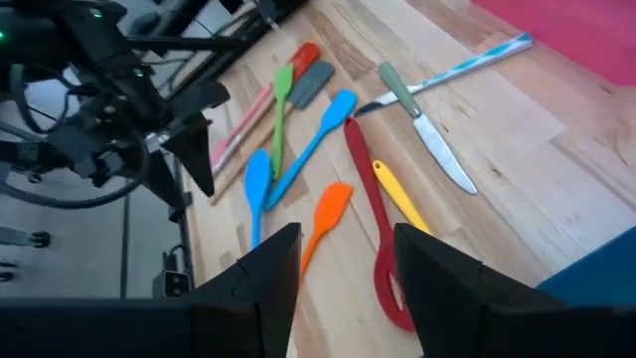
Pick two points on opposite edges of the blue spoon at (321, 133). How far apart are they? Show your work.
Physical size ≈ 20.7 cm
Endpoints: (267, 210), (351, 92)
Apparent size = √((351 - 267)² + (210 - 92)²) = 145 px
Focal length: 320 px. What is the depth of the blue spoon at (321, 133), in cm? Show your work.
Depth = focal length · physical size / apparent size = 320 · 20.7 / 145 = 45.7 cm
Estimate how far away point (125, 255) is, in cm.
220.8
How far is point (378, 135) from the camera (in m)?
0.411
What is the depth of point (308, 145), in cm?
46.4
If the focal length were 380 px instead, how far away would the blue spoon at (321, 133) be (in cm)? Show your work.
Depth = focal length · physical size / apparent size = 380 · 20.7 / 145 = 54.2 cm
